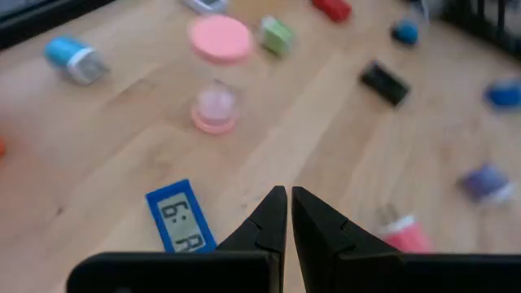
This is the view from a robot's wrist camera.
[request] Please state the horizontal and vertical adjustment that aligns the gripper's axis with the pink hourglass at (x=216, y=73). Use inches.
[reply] Left: 2.4 in; up: 1.4 in.
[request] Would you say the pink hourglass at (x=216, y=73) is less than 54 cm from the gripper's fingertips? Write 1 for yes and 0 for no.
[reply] 1
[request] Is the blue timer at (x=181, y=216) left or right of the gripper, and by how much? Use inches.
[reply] Left: 2.9 in.
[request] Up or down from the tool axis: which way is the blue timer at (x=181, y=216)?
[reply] Down.
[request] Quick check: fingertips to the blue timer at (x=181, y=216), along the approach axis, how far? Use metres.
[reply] 0.076 m.
